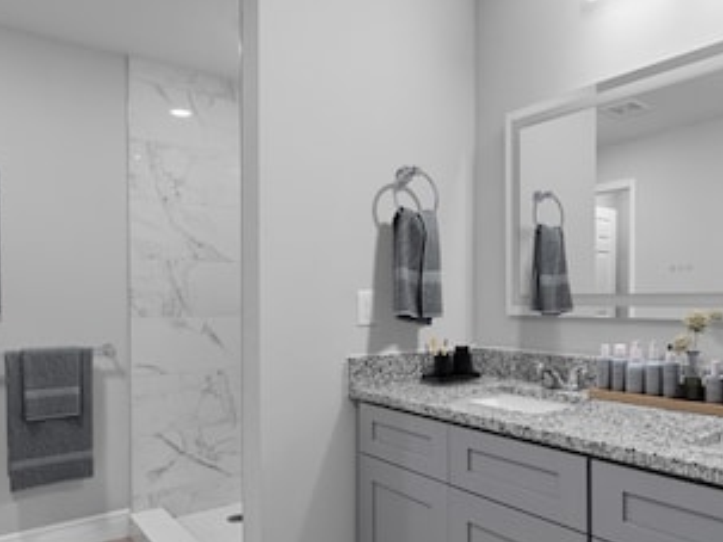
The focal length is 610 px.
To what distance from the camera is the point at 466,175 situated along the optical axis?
244cm

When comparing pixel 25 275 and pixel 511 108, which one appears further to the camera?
pixel 25 275

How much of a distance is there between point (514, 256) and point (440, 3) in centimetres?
104

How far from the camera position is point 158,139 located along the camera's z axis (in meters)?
3.50

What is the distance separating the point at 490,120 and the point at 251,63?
3.05 feet

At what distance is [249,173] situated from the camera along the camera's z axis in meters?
2.01

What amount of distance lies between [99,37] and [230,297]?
1408mm

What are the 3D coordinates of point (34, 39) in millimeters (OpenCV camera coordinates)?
(-1454, -1068, 3253)

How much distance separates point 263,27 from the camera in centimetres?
198

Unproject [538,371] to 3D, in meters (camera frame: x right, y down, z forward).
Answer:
(0.65, 0.36, 2.09)

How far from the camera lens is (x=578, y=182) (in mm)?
2010

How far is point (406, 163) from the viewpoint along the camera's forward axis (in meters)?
2.28

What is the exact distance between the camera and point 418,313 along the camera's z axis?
7.00ft

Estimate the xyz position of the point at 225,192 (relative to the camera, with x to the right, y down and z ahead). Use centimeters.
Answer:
(-71, -43, 367)

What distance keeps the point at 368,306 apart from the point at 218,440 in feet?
6.02

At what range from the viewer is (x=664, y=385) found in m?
1.57

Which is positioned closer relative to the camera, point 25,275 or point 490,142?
point 490,142

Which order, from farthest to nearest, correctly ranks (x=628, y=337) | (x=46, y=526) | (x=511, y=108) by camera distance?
(x=46, y=526), (x=511, y=108), (x=628, y=337)

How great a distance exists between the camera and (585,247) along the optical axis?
1993 millimetres

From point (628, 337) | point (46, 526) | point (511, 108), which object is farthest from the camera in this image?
point (46, 526)

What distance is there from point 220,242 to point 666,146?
2.55m

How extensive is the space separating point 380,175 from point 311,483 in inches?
42.3

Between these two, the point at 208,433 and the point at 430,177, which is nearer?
the point at 430,177
